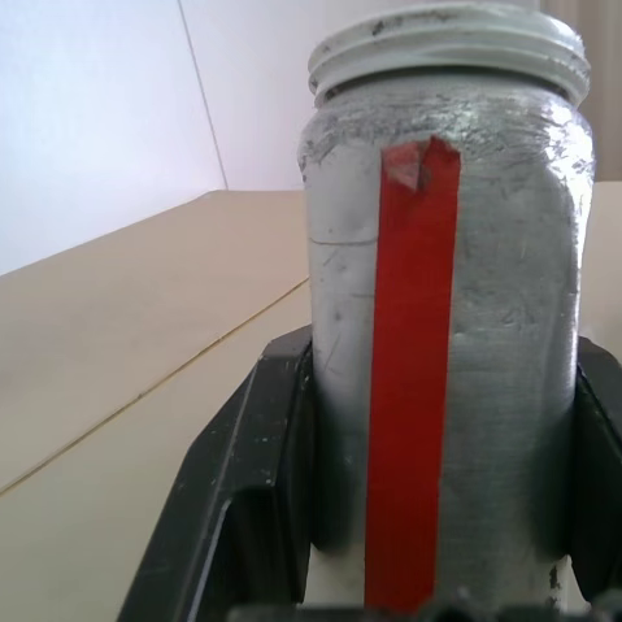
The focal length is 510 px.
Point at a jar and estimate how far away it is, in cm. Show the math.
Location: (446, 323)
Edges: (312, 311), (578, 301)
Size in pixels = √((578 − 312)² + (311 − 301)²) = 266 px
Physical size ≈ 3.5 cm
Depth = focal length × physical size / size in pixels = 510 × 3.5 / 266 = 6.7 cm
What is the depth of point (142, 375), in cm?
32.6
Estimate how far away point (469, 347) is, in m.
0.06
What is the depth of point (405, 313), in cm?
6.1
